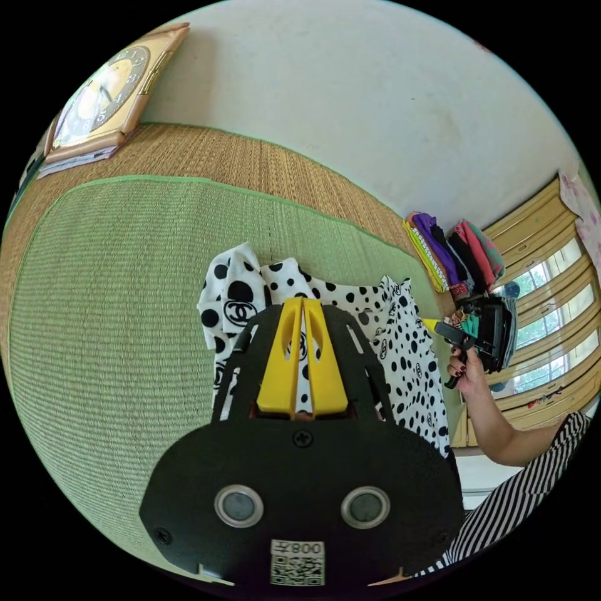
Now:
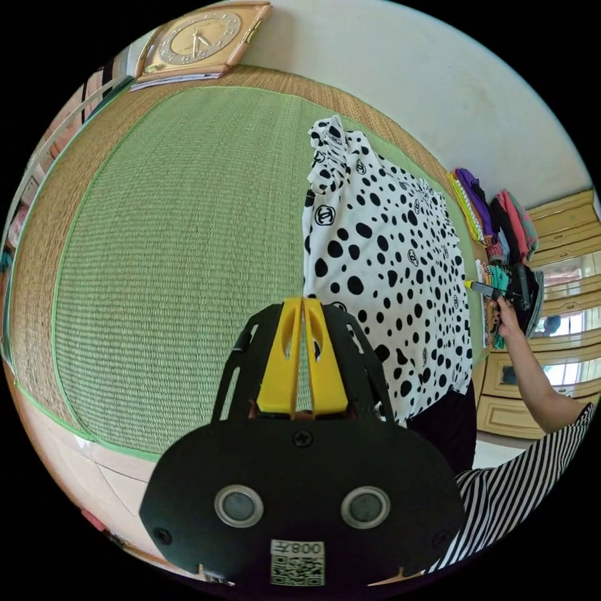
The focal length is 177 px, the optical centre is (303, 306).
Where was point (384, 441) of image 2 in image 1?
on the gripper
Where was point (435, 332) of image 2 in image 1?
hidden
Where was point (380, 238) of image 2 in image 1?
hidden
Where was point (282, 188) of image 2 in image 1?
[180, 389]
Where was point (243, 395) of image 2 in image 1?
on the gripper
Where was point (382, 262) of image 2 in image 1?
hidden
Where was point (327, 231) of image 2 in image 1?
hidden
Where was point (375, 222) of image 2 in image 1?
hidden
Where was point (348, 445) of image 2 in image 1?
on the gripper
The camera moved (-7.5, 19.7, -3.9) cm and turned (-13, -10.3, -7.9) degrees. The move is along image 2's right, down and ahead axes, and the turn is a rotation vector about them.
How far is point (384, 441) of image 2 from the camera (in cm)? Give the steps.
In image 1: it moves with the camera, so can't triangulate
Depth by eye ~ 4.4 cm
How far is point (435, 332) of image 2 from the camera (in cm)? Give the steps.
In image 1: hidden, so can't triangulate
Depth by eye ~ 31.2 cm
